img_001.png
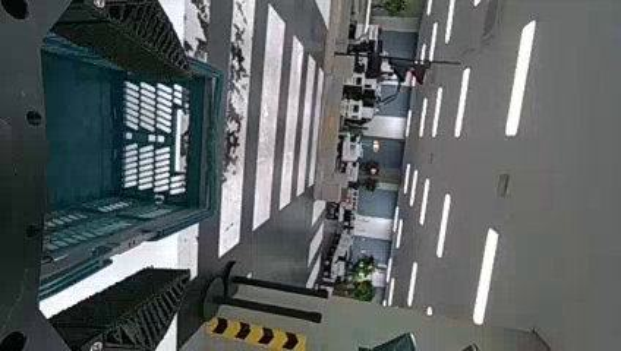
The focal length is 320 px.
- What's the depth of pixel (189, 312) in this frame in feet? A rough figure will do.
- Approx. 7 feet.
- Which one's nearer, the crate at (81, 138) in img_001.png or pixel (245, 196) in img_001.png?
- The crate at (81, 138) in img_001.png.
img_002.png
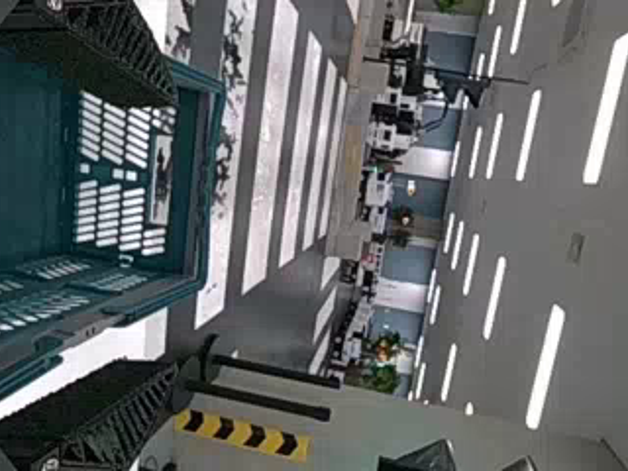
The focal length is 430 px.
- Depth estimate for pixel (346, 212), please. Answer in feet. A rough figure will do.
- Approx. 24 feet.
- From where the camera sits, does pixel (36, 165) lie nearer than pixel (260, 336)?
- Yes.
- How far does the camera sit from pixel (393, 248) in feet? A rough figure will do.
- Approx. 47 feet.
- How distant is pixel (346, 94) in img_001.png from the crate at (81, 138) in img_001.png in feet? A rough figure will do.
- Approx. 30 feet.
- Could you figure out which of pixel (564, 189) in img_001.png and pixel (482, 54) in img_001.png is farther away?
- Pixel (482, 54) in img_001.png.
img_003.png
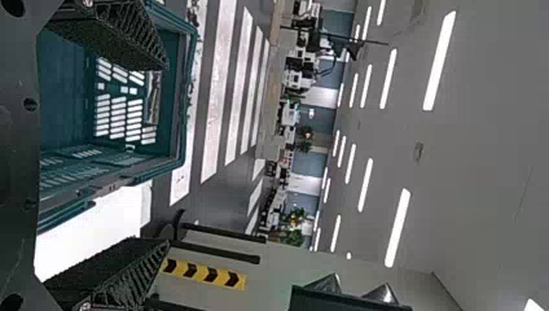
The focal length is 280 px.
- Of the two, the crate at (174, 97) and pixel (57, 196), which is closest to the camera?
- Pixel (57, 196).
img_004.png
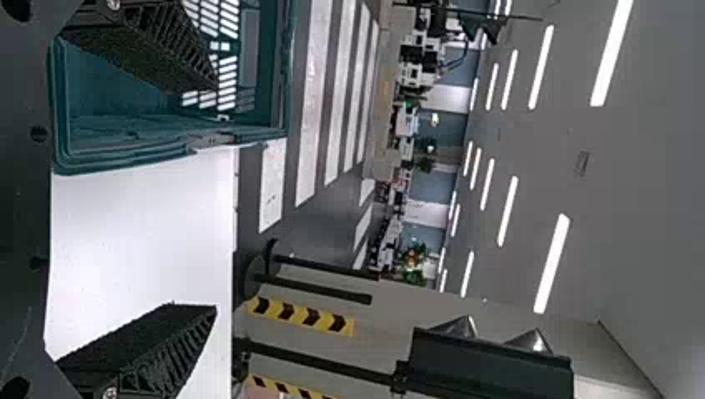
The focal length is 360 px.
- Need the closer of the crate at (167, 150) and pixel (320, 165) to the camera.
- The crate at (167, 150).
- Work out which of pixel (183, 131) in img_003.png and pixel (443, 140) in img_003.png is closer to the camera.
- Pixel (183, 131) in img_003.png.
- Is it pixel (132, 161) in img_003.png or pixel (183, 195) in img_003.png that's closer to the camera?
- Pixel (132, 161) in img_003.png.
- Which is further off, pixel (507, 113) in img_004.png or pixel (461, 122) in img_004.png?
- Pixel (461, 122) in img_004.png.
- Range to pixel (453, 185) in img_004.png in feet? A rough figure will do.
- Approx. 46 feet.
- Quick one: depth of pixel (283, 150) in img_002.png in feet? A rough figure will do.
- Approx. 12 feet.
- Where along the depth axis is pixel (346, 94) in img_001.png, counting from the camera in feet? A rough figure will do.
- Approx. 30 feet.
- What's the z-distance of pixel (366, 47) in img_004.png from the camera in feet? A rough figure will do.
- Approx. 17 feet.
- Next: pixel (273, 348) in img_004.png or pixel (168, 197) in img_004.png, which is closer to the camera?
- Pixel (168, 197) in img_004.png.
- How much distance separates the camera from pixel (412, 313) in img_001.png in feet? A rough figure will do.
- Approx. 10 feet.
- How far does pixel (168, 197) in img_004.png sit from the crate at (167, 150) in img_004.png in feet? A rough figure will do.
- Approx. 1 foot.
